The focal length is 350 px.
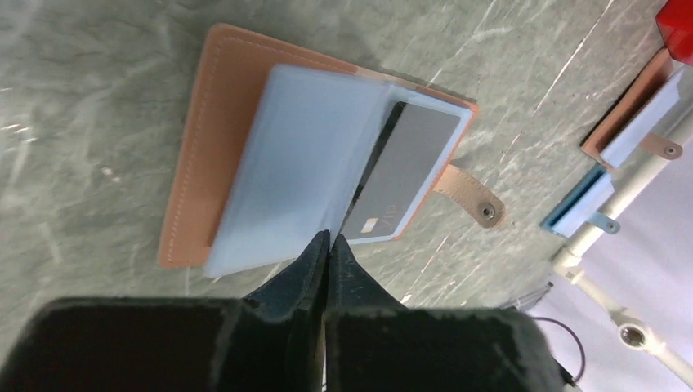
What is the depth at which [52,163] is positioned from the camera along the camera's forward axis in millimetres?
109

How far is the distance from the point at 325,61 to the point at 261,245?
0.09m

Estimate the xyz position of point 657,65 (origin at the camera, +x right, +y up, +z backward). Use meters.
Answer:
(0.283, 0.120, -0.316)

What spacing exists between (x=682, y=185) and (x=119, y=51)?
35.77 inches

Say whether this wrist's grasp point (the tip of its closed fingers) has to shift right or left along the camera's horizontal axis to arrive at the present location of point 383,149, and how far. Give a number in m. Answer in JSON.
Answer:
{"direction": "right", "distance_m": 0.025}

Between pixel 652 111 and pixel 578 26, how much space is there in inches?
8.80

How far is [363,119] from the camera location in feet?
0.51

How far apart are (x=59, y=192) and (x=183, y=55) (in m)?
0.06

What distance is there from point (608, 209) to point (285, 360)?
0.66 metres

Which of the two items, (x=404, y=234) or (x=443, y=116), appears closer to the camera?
(x=443, y=116)

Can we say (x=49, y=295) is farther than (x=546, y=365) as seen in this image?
Yes

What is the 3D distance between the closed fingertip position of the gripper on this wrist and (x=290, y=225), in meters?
0.03

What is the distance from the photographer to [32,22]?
0.09 m

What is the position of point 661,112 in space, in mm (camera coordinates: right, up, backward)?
(355, 96, -392)

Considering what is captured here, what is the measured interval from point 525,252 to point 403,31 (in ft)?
1.46

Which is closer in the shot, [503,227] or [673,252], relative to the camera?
[503,227]

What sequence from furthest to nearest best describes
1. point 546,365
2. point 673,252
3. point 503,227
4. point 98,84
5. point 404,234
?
point 673,252 > point 503,227 > point 404,234 > point 98,84 > point 546,365

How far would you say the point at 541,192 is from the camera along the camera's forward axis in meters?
0.38

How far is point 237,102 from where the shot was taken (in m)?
0.12

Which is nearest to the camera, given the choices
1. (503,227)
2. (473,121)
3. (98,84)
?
(98,84)

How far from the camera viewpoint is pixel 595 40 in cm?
24.0

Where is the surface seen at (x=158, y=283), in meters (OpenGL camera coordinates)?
(-0.088, -0.040, -0.164)

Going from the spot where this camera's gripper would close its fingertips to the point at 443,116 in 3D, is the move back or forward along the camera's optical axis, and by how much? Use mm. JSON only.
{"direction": "forward", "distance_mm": 40}

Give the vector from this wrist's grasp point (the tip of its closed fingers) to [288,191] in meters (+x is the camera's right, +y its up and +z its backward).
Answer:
(-0.019, 0.020, -0.007)

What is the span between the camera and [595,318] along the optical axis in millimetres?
775

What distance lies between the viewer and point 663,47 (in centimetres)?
30.9

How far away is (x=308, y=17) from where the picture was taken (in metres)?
0.12
